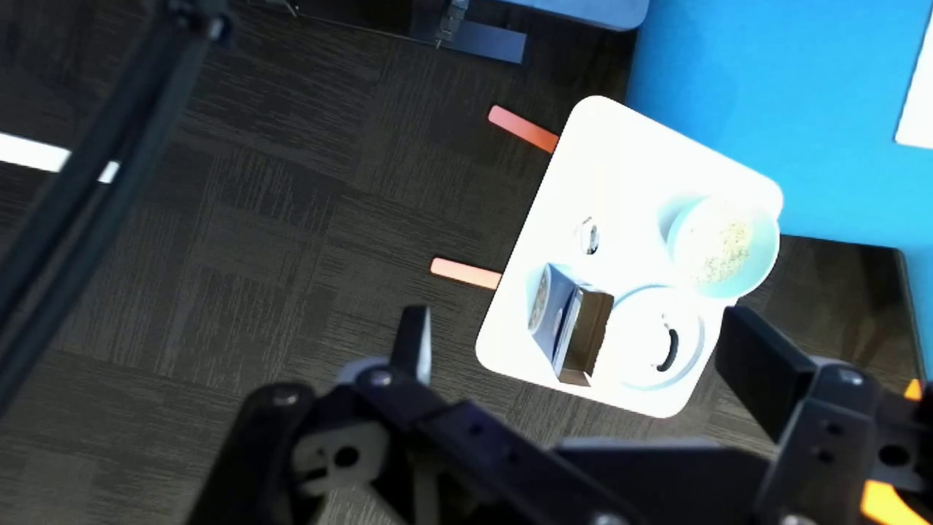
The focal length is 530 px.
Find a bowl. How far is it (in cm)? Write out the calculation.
Position in the image: (762, 254)
Edges: (667, 234), (773, 263)
Apparent size = √((773 - 667)² + (263 - 234)²) = 110 px
Physical size ≈ 14.6 cm
Distance from the camera = focal length × physical size / apparent size = 530 × 14.6 / 110 = 70.3 cm
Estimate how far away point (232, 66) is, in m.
1.208
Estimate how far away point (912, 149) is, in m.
0.981
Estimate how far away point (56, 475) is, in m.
1.375
